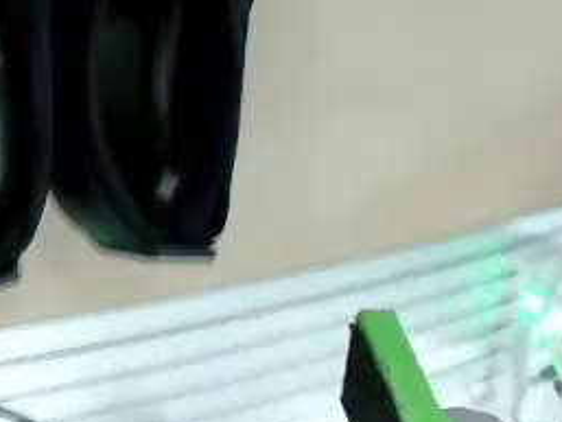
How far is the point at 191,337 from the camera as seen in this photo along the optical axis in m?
0.59

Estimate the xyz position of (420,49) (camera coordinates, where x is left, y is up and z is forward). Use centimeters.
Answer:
(-7.8, 8.7, 42.7)

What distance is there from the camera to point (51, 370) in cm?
54.3

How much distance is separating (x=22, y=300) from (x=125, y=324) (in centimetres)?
20.7

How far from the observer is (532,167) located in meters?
0.51

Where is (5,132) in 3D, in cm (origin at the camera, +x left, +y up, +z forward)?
(8.8, 2.5, 24.2)

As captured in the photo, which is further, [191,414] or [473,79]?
[191,414]

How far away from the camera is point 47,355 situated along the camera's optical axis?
53.6 centimetres

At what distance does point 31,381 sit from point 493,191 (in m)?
0.34

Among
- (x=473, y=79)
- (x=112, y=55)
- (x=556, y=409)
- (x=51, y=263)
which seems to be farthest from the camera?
(x=556, y=409)

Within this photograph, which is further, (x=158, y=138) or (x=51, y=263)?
(x=51, y=263)

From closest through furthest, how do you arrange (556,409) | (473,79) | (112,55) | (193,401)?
(112,55), (473,79), (193,401), (556,409)

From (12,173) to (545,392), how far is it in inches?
27.64

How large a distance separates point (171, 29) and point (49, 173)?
66 millimetres

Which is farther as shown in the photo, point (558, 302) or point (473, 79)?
point (558, 302)

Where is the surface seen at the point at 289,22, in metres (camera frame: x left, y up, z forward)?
(-0.005, 0.091, 0.378)

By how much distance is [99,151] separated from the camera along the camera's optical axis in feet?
0.83

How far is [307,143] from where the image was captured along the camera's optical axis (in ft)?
1.34

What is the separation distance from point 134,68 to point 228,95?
0.112 feet

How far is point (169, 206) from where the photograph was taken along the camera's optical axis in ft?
0.92

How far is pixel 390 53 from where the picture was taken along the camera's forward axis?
16.41 inches

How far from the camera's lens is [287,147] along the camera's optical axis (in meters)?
0.40

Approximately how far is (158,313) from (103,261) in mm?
205
